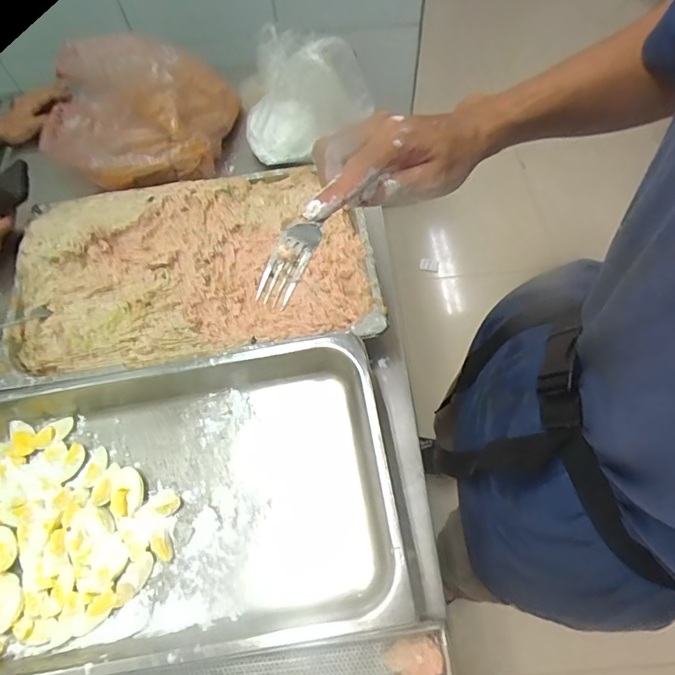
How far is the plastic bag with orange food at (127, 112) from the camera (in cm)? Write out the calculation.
Endpoints: (49, 111), (240, 111)
Real size ≈ 33.6 cm
Size in pixels = 240 − 49 = 191 px
Focal length ≈ 460 px
Distance = focal length × real size / size in pixels = 460 × 33.6 / 191 = 80.9 cm
